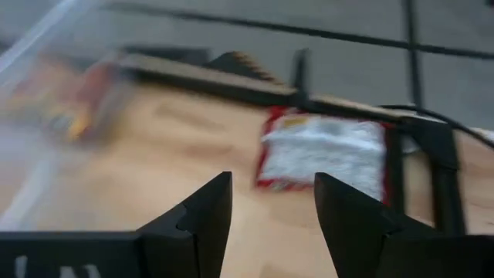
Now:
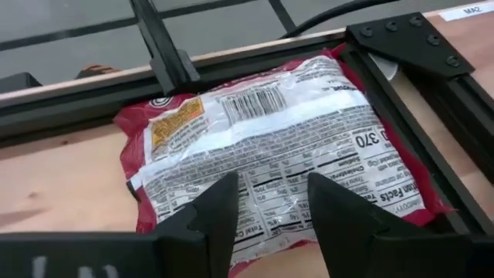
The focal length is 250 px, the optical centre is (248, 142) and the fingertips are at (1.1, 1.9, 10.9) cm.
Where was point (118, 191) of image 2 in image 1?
[255, 138]
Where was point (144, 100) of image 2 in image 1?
[284, 106]
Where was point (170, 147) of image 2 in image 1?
[288, 130]
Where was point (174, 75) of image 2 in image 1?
[301, 102]
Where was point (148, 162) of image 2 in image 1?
[274, 132]
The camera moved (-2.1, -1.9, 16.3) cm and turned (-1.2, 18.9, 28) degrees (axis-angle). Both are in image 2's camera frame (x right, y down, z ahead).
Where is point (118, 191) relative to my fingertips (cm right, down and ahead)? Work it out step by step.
In image 1: (255, 138)
Lens distortion: small
With the camera's turn undone = (255, 138) rotated by (1.2, -18.9, -28) degrees = (169, 150)
Parallax in x = 169 - 118 = 51 px
Pixels from centre = 169 - 248 = -79 px
Depth = (focal length * move right - pixels from centre * move ahead) / parallax = (250 * (-2.1) - (-79) * 16.3) / 51 = (-525 - (-1287.7)) / 51 = 762.7 / 51 = 15.0 cm
Right of the camera = (x - centre x) * depth / focal length = (118 - 248) * 15.0 / 250 = -7.8 cm
Down from the camera = (y - centre y) * depth / focal length = (191 - 142) * 15.0 / 250 = 2.9 cm
From the fingertips = (right, down, depth) - fingertips = (-7.8, 2.9, 15.0) - (1.1, 1.9, 10.9) = (-8.9, 1.0, 4.1) cm
If I closed now, would that point be between the fingertips? no
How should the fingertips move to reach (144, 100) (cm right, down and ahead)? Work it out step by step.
In image 1: (284, 106)
Lens distortion: small
With the camera's turn undone = (284, 106) rotated by (1.2, -18.9, -28) degrees = (181, 107)
Parallax in x = 181 - 144 = 37 px
Pixels from centre = 181 - 248 = -67 px
Depth = (focal length * move right - pixels from centre * move ahead) / parallax = (250 * (-2.1) - (-67) * 16.3) / 37 = (-525 - (-1092.1)) / 37 = 567.1 / 37 = 15.3 cm
Right of the camera = (x - centre x) * depth / focal length = (144 - 248) * 15.3 / 250 = -6.4 cm
Down from the camera = (y - centre y) * depth / focal length = (100 - 142) * 15.3 / 250 = -2.6 cm
From the fingertips = (right, down, depth) - fingertips = (-6.4, -2.6, 15.3) - (1.1, 1.9, 10.9) = (-7.5, -4.5, 4.4) cm
If I closed now, would that point be between the fingertips? no
